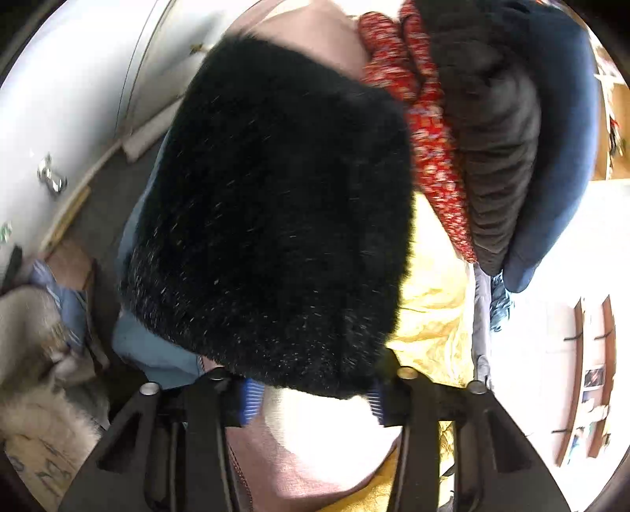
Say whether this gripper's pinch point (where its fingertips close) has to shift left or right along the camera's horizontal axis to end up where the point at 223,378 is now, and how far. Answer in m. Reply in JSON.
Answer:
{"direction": "left", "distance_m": 0.033}

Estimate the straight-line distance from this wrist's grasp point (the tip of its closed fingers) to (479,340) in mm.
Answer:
1209

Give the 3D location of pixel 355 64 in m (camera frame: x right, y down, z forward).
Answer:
(0.036, -0.179, 0.158)

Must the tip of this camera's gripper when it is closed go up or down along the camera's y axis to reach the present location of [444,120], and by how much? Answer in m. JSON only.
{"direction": "up", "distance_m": 0.140}

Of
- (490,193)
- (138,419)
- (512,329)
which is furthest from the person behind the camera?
(512,329)

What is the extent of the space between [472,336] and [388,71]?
1.233m

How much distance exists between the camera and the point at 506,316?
1255mm

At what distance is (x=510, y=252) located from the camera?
272mm

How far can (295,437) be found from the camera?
4.54 inches

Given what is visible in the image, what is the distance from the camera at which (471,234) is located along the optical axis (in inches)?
10.17

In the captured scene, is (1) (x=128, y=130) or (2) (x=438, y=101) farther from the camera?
(1) (x=128, y=130)

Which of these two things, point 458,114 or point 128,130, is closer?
point 458,114

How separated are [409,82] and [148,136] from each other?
0.795 metres

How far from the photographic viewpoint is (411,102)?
0.141 metres

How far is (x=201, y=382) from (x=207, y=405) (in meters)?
0.013

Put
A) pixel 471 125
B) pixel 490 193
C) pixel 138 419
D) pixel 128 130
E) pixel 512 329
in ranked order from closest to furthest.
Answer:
pixel 138 419
pixel 471 125
pixel 490 193
pixel 128 130
pixel 512 329

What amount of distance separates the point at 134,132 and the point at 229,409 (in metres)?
0.842

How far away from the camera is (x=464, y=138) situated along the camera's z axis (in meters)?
0.133

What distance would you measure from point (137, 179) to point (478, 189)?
81.4 cm

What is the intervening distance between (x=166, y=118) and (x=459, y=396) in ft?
3.119

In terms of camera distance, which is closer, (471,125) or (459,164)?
(471,125)

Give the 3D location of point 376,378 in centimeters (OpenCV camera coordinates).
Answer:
(2.2, 4.1, 7.7)

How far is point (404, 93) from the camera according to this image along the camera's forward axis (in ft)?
0.456

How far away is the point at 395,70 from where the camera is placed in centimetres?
13.7

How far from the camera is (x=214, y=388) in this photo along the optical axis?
0.067 metres

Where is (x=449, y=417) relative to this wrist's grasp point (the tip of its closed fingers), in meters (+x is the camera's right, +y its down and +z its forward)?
(0.044, 0.015, -0.073)

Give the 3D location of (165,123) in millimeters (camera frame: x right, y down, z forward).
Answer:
(-513, -478, 600)
